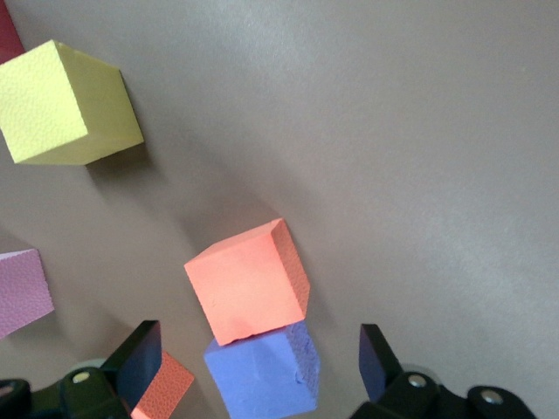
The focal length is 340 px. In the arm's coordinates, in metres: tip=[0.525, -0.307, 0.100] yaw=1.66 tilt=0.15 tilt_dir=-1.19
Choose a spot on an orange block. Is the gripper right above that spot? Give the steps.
Orange block: pixel (249, 281)
Going straight down, the gripper lands at: (277, 301)
Gap right in the picture ≈ -0.017 m
Gap up in the picture ≈ 0.013 m
Picture right, in the arm's axes = (cos(yaw), sin(yaw)) = (cos(1.66), sin(1.66)) = (-0.089, 0.996)
Picture up, in the arm's axes = (-sin(yaw), cos(yaw)) = (-0.996, -0.089)
Move = gap right × picture right + gap up × picture up = -0.017 × (-0.089, 0.996) + 0.013 × (-0.996, -0.089) = (-0.011, -0.018) m
Goal = tip + move = (0.525, -0.307) + (-0.011, -0.018) = (0.514, -0.325) m
Distance to move = √((-0.011)² + (-0.018)²) = 0.021 m
Lined up (within 0.02 m)? 0.021 ≥ 0.02, so no
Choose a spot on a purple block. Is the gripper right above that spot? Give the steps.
Purple block: pixel (26, 301)
Going straight down, the gripper lands at: (277, 301)
Gap right in the picture ≈ -0.222 m
Gap up in the picture ≈ -0.023 m
Picture right, in the arm's axes = (cos(yaw), sin(yaw)) = (cos(1.66), sin(1.66)) = (-0.089, 0.996)
Picture up, in the arm's axes = (-sin(yaw), cos(yaw)) = (-0.996, -0.089)
Move = gap right × picture right + gap up × picture up = -0.222 × (-0.089, 0.996) + (-0.023) × (-0.996, -0.089) = (0.043, -0.219) m
Goal = tip + move = (0.525, -0.307) + (0.043, -0.219) = (0.568, -0.526) m
Distance to move = √(0.043² + (-0.219)²) = 0.223 m
Lined up (within 0.02 m)? 0.223 ≥ 0.02, so no
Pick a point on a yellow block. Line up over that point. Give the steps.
Yellow block: pixel (66, 113)
Going straight down, the gripper lands at: (277, 301)
Gap right in the picture ≈ -0.129 m
Gap up in the picture ≈ 0.120 m
Picture right, in the arm's axes = (cos(yaw), sin(yaw)) = (cos(1.66), sin(1.66)) = (-0.089, 0.996)
Picture up, in the arm's axes = (-sin(yaw), cos(yaw)) = (-0.996, -0.089)
Move = gap right × picture right + gap up × picture up = -0.129 × (-0.089, 0.996) + 0.120 × (-0.996, -0.089) = (-0.108, -0.139) m
Goal = tip + move = (0.525, -0.307) + (-0.108, -0.139) = (0.417, -0.446) m
Distance to move = √((-0.108)² + (-0.139)²) = 0.176 m
Lined up before the move (within 0.02 m)? 0.176 ≥ 0.02, so no
